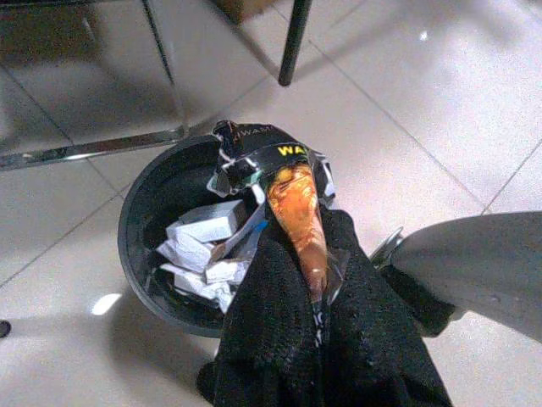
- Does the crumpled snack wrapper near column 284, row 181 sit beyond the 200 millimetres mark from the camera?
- No
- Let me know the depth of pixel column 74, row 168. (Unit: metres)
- 0.643 metres
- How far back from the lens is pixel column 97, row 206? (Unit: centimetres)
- 63.2 centimetres
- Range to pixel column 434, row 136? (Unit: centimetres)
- 78.7 centimetres
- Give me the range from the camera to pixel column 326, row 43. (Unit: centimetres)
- 78.7 centimetres
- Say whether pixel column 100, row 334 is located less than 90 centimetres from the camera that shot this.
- Yes
